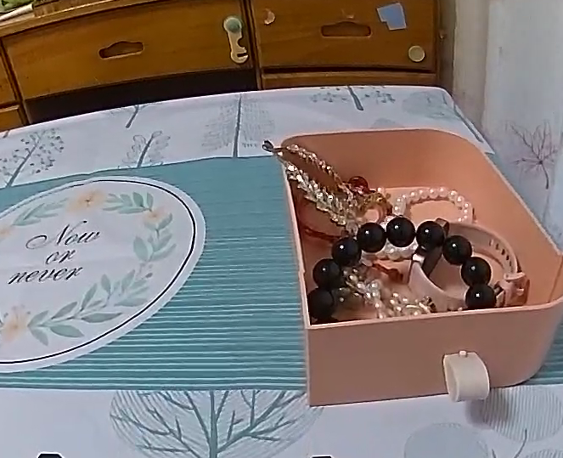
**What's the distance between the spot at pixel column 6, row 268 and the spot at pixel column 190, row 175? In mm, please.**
158

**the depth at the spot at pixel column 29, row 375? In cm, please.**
24.3

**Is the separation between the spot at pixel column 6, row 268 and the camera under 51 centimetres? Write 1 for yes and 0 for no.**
1

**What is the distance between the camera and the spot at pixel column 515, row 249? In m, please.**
0.277

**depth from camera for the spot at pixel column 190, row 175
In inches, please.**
16.0

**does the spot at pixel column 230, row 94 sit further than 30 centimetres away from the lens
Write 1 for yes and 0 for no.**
1

